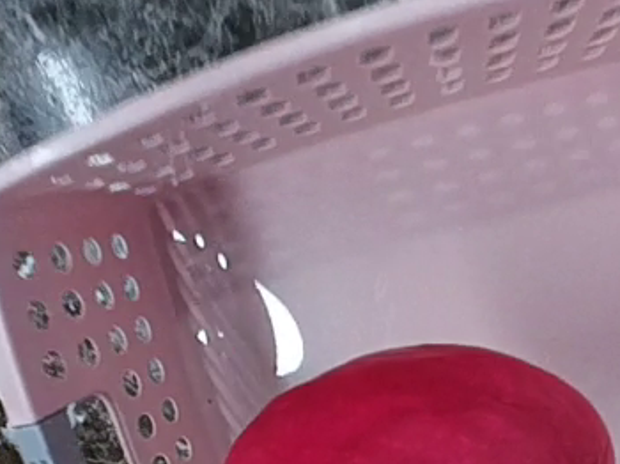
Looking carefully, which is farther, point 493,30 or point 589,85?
point 589,85

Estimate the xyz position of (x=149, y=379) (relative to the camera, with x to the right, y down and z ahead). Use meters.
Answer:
(-0.054, 0.048, 0.195)

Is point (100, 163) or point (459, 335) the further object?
point (459, 335)

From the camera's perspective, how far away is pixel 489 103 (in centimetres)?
18.9

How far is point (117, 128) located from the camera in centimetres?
13.2

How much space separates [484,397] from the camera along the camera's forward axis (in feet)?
0.272

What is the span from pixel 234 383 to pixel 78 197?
0.288 ft

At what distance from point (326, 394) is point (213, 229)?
134 millimetres

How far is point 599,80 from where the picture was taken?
0.179m

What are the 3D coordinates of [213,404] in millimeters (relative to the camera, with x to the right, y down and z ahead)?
(-37, 64, 218)

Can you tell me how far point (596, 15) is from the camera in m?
0.127

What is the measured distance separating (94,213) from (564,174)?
0.152 m

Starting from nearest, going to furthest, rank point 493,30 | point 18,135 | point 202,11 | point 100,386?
point 493,30
point 100,386
point 202,11
point 18,135

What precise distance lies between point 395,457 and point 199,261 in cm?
15.2

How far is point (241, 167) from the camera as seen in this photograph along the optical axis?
0.678 ft

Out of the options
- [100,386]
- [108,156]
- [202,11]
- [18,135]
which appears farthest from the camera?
[18,135]

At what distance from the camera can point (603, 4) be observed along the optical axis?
0.393 ft

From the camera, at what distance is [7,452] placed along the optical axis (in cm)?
25.2

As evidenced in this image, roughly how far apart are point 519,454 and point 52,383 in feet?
0.420

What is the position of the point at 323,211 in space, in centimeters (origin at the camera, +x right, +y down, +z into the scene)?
(0.4, -0.7, 20.4)

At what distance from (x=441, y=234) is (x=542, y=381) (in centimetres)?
10.8

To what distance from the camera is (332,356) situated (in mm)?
207

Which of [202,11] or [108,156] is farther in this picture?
[202,11]
